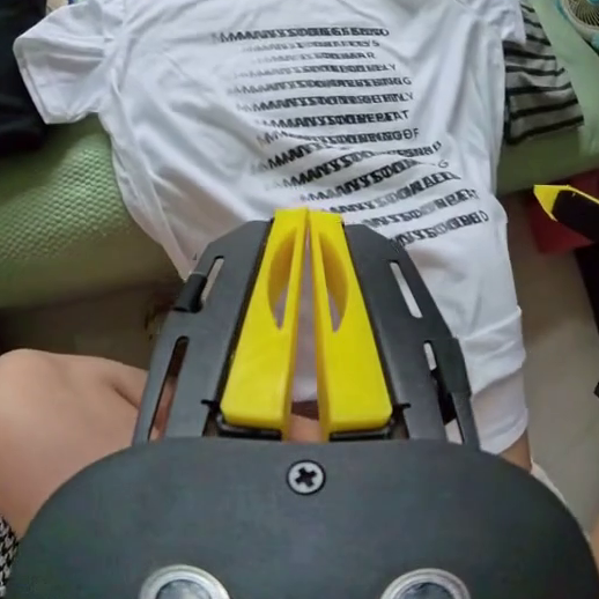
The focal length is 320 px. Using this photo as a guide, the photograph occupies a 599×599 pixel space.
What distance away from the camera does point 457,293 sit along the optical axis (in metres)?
0.265

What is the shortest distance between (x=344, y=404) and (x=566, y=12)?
1163 millimetres

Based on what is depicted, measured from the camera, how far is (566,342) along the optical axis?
89.5 cm

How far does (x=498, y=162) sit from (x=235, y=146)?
36.0cm

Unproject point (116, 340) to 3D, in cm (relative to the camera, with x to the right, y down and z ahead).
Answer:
(-42.2, 10.9, 69.8)

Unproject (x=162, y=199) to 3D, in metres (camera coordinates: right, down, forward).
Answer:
(-0.130, -0.089, 0.281)

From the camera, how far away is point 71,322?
0.682m

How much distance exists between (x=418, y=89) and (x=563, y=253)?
102.2 centimetres

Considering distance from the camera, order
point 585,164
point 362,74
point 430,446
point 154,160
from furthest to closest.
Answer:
1. point 585,164
2. point 362,74
3. point 154,160
4. point 430,446

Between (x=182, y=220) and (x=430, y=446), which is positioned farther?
(x=182, y=220)

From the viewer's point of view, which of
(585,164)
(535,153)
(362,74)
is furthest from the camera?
(585,164)

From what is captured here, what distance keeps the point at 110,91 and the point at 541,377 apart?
4.037 ft

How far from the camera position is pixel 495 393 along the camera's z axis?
0.872 feet

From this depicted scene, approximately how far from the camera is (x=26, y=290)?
0.931ft

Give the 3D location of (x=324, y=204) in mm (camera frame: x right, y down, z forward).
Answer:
(23, -88, 295)

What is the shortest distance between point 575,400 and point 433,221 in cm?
112.2

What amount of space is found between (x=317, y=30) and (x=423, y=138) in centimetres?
20.0

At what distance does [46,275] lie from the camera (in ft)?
0.928

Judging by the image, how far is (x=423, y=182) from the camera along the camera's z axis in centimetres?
29.2

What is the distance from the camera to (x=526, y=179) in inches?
16.84

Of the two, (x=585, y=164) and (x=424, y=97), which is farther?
(x=585, y=164)

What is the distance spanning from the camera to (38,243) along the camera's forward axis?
26.4 centimetres

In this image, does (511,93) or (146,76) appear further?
(511,93)
